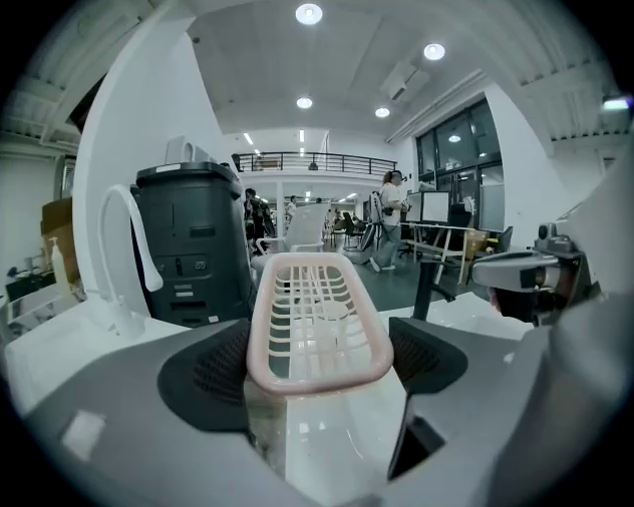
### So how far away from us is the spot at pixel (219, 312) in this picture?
It's roughly 679 millimetres from the lens.

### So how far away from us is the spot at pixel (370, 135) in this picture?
It's roughly 5210 millimetres from the lens.

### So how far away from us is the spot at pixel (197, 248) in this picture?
It's roughly 602 millimetres from the lens.

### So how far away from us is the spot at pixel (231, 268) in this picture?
It's roughly 716 millimetres from the lens.

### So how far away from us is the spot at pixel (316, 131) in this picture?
It's roughly 5179 millimetres from the lens.

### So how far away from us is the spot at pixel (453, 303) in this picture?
It's roughly 415 millimetres from the lens.

